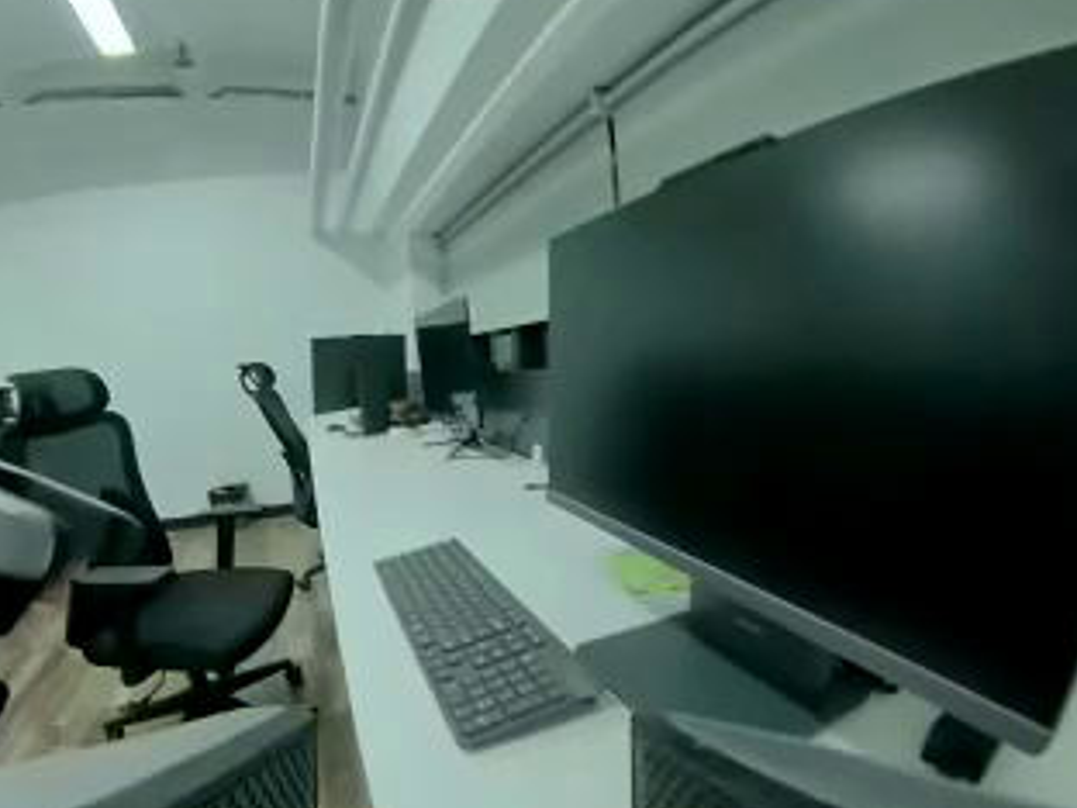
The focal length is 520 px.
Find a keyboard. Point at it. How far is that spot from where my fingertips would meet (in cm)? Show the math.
Where the fingertips would meet: at (438, 709), depth ≈ 10.7 cm
Keyboard: at (484, 633), depth ≈ 53.1 cm
Forward = object depth - fingertip depth = 53.1 - 10.7 = 42.4 cm
Right of the fingertips ≈ 2.2 cm
Down from the fingertips ≈ 12.5 cm
Straight-line distance = √(forward² + right² + down²) = √(42.4² + 2.2² + 12.5²) = 44.3 cm
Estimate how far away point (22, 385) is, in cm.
115.1
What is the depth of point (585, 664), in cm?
47.6
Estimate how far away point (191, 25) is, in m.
2.449
